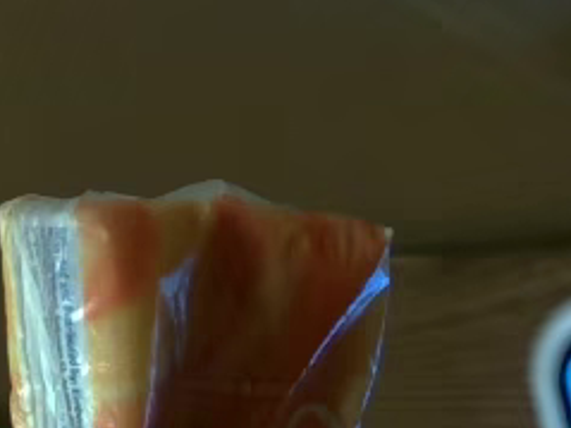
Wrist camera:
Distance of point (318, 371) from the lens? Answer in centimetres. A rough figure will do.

Estimated at 10 cm.

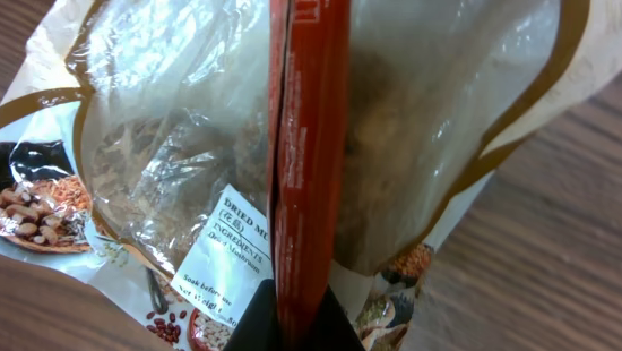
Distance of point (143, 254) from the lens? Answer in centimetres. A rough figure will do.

Estimated at 10 cm.

